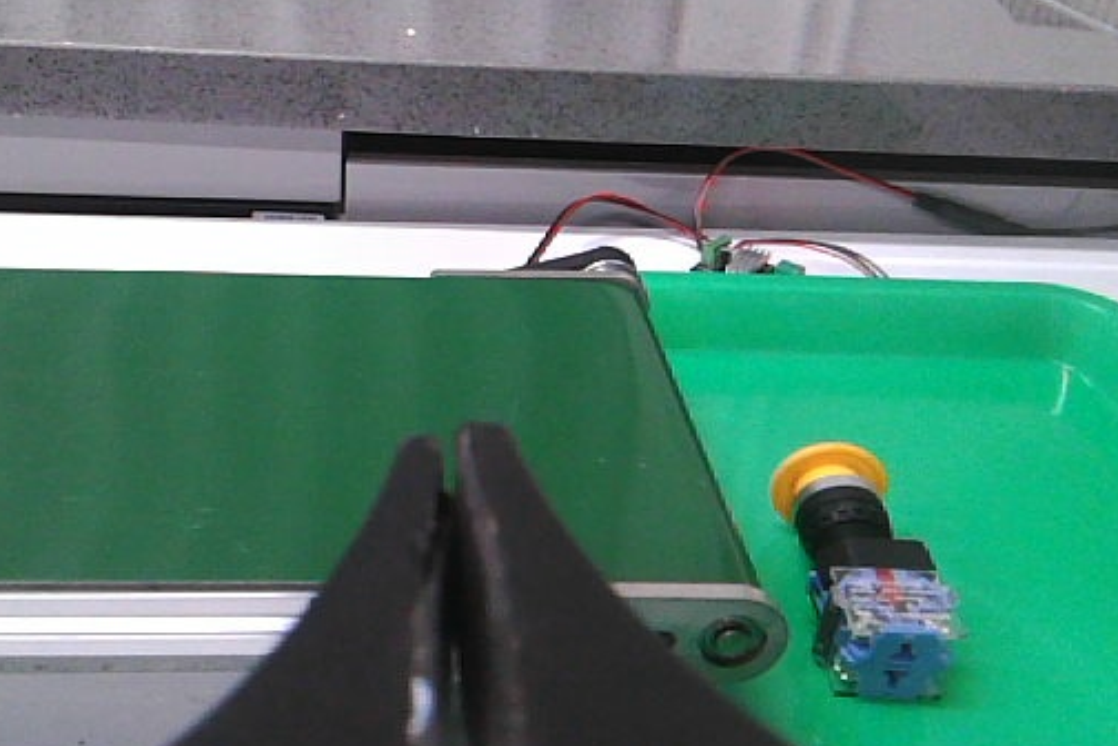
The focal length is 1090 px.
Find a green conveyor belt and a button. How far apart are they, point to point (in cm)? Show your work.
Green conveyor belt: at (187, 402), depth ≈ 31.8 cm
Button: at (861, 565), depth ≈ 32.6 cm
Offset across the image ≈ 20.4 cm
Depth offset = 32.6 - 31.8 = 0.8 cm
Distance = sqrt(offset across the image^2 + depth offset^2) = sqrt(20.4^2 + 0.8^2) = 20.4 cm
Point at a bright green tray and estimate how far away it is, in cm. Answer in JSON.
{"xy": [1028, 380], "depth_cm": 47.0}
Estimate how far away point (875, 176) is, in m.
0.58
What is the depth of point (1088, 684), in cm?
32.6
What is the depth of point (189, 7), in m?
0.59
